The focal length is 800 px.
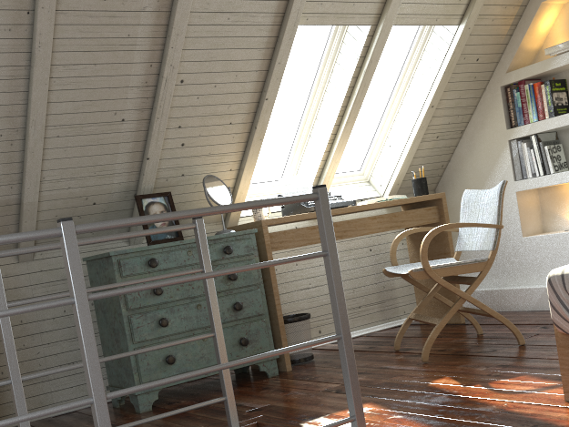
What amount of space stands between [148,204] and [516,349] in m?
1.91

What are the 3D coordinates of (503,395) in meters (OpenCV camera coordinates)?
(0.79, 0.65, 2.83)

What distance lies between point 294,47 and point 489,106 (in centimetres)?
142

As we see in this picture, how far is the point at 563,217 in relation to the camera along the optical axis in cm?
498

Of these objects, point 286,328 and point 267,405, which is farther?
point 286,328

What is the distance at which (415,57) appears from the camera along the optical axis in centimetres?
488

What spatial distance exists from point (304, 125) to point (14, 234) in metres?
3.06

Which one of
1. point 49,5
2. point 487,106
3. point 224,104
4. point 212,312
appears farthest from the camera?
point 487,106

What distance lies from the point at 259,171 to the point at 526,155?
1623 mm

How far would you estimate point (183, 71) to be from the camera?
383 centimetres

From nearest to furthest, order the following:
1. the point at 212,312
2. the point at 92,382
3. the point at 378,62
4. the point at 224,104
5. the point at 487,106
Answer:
1. the point at 92,382
2. the point at 212,312
3. the point at 224,104
4. the point at 378,62
5. the point at 487,106

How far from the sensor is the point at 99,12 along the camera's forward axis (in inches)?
134

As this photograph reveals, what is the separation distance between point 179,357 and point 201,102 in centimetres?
125

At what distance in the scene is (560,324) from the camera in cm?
255

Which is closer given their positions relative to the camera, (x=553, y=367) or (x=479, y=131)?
(x=553, y=367)

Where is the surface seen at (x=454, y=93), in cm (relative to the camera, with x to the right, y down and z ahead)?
(104, -73, 500)

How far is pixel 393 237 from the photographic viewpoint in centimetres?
534

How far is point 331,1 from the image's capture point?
158 inches

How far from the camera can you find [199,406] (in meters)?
2.94

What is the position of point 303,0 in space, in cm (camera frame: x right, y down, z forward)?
(9, -99, 387)

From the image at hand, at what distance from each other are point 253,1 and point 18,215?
59.1 inches

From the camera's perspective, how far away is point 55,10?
10.9 feet

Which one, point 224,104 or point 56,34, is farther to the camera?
point 224,104
